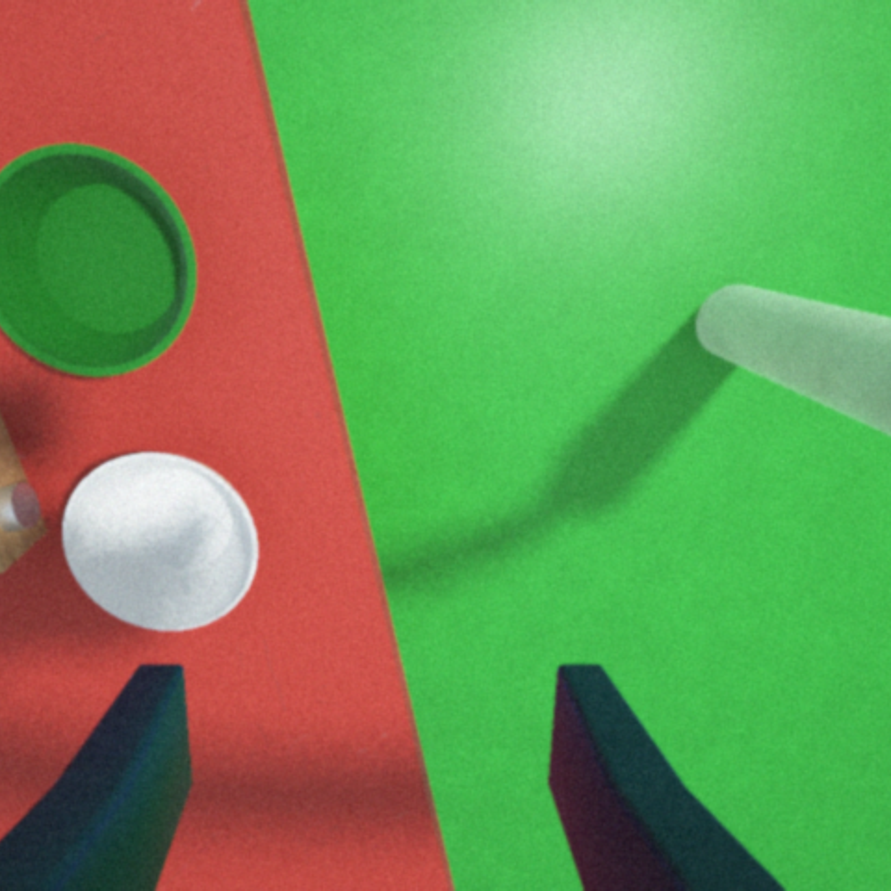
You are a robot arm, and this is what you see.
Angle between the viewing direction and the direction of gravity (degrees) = 19
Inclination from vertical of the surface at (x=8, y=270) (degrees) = 22
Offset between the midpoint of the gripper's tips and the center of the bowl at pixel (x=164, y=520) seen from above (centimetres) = 11
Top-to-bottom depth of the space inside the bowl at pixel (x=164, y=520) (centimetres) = 3
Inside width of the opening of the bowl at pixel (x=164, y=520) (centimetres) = 8
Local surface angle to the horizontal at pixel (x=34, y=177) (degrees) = 69
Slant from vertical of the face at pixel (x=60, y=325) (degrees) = 23
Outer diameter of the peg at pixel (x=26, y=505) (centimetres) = 2
